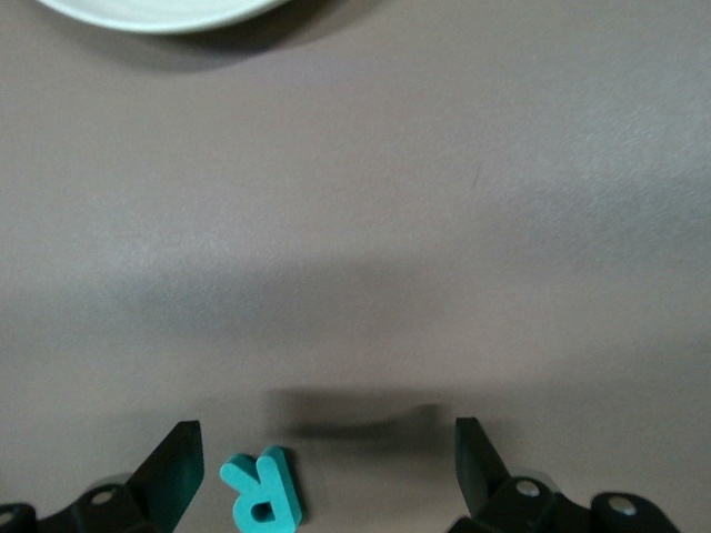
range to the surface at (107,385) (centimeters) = 18.9
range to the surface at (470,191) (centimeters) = 15.9
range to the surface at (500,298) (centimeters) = 15.9
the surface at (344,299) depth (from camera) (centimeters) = 16.9
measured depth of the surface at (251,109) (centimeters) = 17.0
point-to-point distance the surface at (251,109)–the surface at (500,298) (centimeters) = 12.1
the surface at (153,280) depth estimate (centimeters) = 18.2
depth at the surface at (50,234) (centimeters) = 18.9
